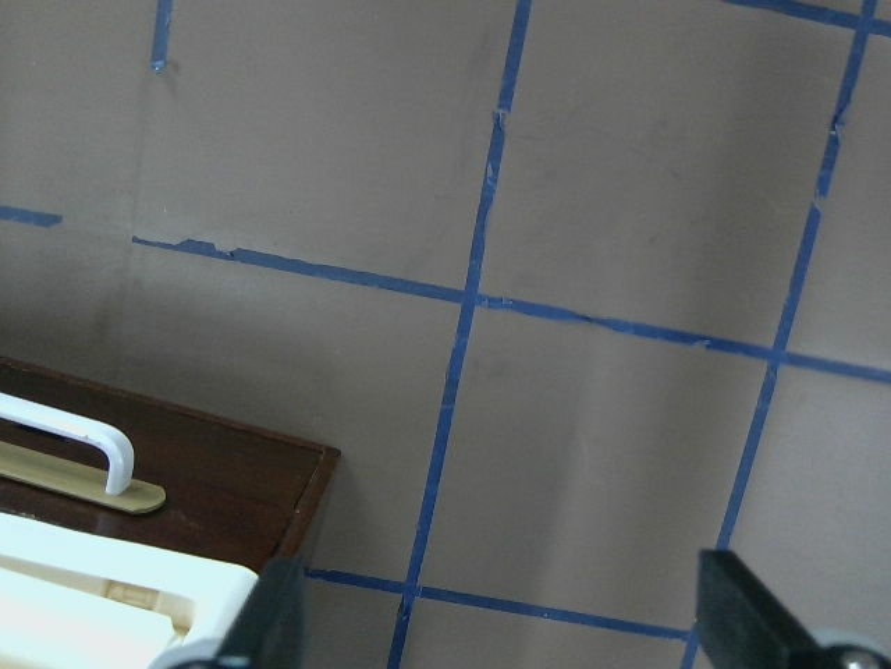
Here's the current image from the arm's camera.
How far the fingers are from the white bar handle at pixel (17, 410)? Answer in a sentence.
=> Right now, the white bar handle at pixel (17, 410) is 28.6 centimeters from the gripper tips.
